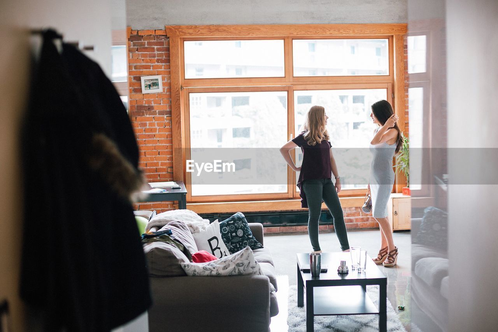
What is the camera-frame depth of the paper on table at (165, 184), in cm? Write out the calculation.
Edges: (149, 184), (178, 184)
True span across the line of sight ~ 33.1 cm
Span in pixels = 178 - 149 = 29 px
Focal length ~ 440 px
Distance = focal length * true span / span in pixels = 440 * 33.1 / 29 = 502.2 cm
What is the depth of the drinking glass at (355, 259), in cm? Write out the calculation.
Edges: (355, 246), (355, 269)
True span across the line of sight ~ 15.7 cm
Span in pixels = 269 - 246 = 23 px
Distance = focal length * true span / span in pixels = 440 * 15.7 / 23 = 300.3 cm
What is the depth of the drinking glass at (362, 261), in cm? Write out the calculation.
Edges: (363, 249), (361, 273)
True span across the line of sight ~ 15.7 cm
Span in pixels = sqrt((363 - 361)**2 + (273 - 249)**2) = 24 px
Distance = focal length * true span / span in pixels = 440 * 15.7 / 24 = 287.8 cm
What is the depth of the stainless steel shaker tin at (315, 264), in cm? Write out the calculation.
Edges: (315, 251), (315, 277)
True span across the line of sight ~ 16.8 cm
Span in pixels = 277 - 251 = 26 px
Distance = focal length * true span / span in pixels = 440 * 16.8 / 26 = 284.3 cm
